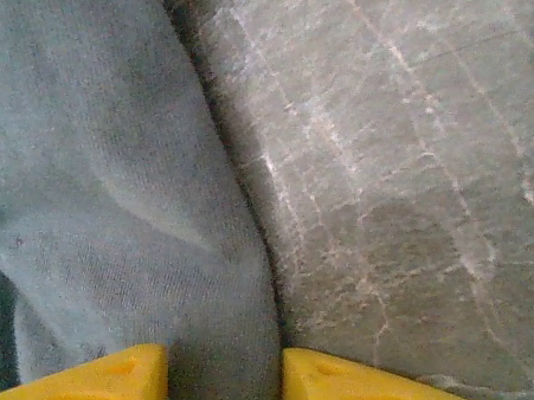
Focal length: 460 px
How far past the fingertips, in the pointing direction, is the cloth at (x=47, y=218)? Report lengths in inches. Around 0.8 inches
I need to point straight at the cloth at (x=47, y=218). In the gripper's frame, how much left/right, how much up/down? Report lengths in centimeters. Left: 4.0 centimeters, up: 2.2 centimeters
